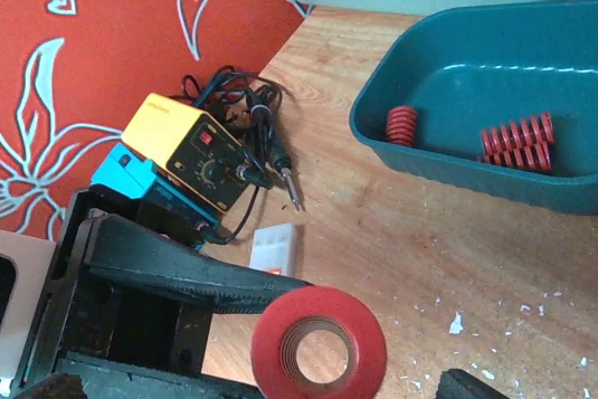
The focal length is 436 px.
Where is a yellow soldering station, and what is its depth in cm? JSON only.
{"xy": [187, 154], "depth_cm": 50.1}
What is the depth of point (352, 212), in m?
0.454
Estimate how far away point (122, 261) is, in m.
0.144
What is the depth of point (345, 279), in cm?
42.3
